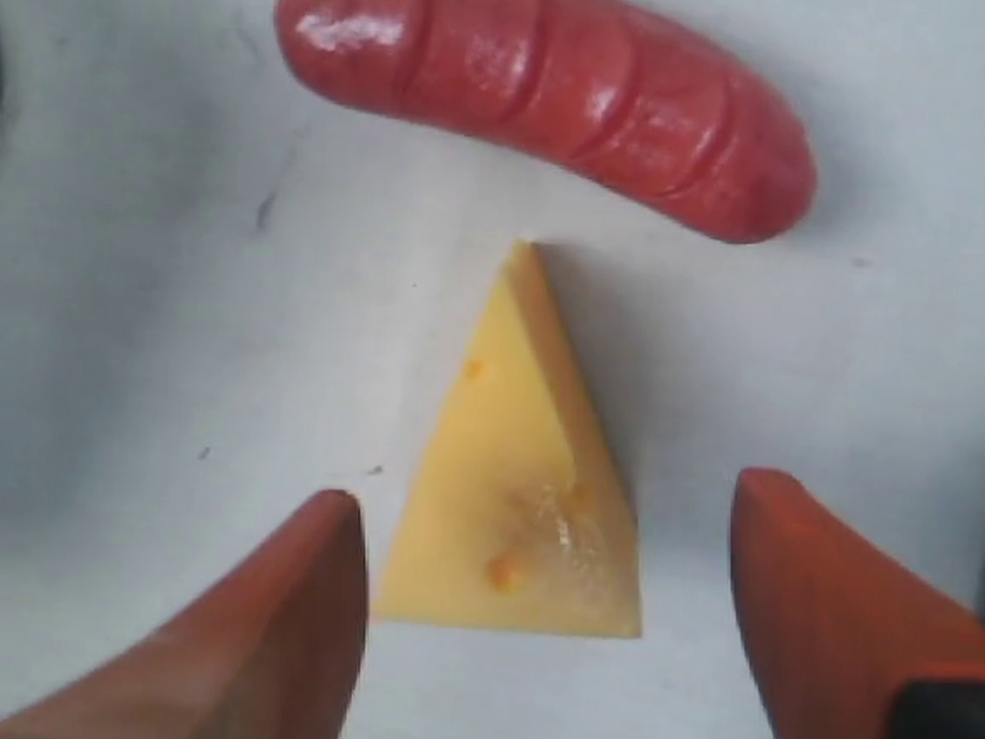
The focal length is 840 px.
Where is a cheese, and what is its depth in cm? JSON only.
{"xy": [518, 531], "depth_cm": 15.4}
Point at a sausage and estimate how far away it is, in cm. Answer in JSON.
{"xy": [514, 55], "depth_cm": 13.2}
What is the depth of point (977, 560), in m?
0.173
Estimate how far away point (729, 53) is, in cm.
15.0
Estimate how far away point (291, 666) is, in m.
0.091
